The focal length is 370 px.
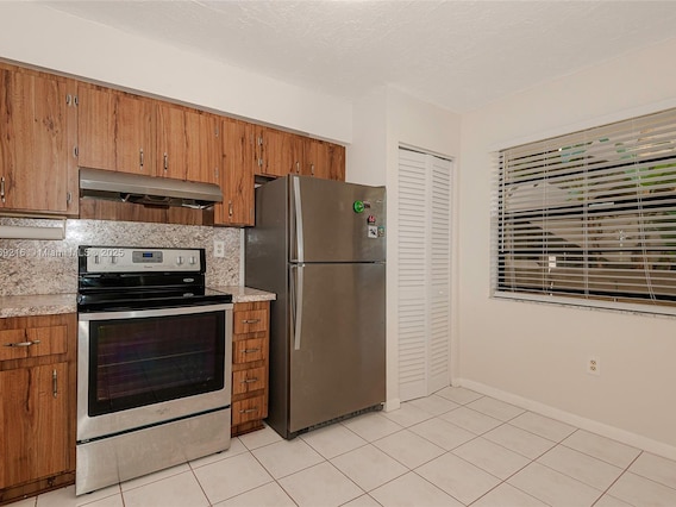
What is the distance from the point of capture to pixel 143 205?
2.66 m

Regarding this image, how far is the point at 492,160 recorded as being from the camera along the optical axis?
3.31 meters

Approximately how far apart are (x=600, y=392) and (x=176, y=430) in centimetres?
281

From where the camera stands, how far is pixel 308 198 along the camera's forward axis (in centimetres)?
256

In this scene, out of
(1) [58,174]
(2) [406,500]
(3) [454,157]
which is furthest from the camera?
(3) [454,157]

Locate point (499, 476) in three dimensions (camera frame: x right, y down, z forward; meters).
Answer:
(0.92, 1.27, 2.08)

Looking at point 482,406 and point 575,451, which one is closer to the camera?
point 575,451

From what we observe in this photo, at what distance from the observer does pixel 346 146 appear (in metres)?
3.43

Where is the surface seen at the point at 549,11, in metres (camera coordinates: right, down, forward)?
(1.18, -1.36, 2.04)

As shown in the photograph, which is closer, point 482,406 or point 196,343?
point 196,343

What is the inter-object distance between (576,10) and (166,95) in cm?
253

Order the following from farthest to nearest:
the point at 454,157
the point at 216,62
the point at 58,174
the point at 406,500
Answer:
the point at 454,157 → the point at 216,62 → the point at 58,174 → the point at 406,500

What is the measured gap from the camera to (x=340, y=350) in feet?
8.91

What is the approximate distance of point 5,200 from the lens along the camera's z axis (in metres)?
2.10

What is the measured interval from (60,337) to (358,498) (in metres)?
1.74

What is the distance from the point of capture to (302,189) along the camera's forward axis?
2542mm

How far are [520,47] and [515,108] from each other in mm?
809

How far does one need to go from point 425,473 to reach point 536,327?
1522 mm

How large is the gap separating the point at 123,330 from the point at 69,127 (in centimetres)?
124

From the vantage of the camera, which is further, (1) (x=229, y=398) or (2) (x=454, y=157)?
(2) (x=454, y=157)

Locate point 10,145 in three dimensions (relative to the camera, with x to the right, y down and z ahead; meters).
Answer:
(-1.78, -0.59, 2.10)

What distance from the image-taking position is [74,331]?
2.01 m

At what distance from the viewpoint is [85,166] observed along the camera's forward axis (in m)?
2.30
